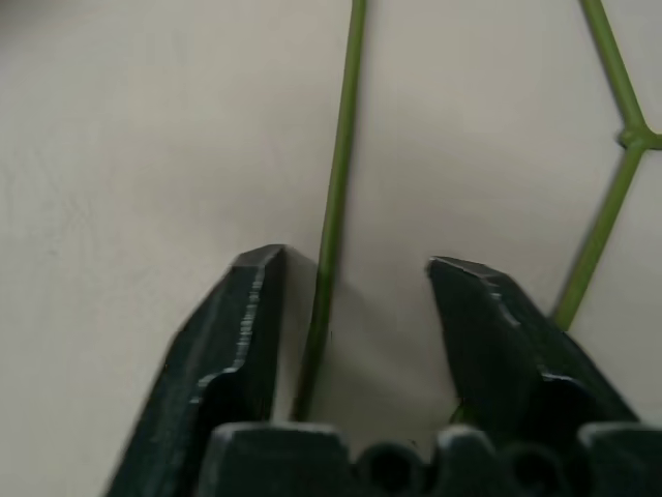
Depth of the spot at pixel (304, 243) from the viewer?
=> 10.4 cm
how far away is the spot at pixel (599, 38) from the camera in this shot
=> 11.6 cm
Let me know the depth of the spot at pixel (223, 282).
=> 7.4 cm
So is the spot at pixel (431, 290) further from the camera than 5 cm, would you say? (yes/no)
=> Yes
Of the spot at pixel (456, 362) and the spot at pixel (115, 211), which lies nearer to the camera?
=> The spot at pixel (456, 362)
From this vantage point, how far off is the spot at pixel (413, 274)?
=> 10.2 cm
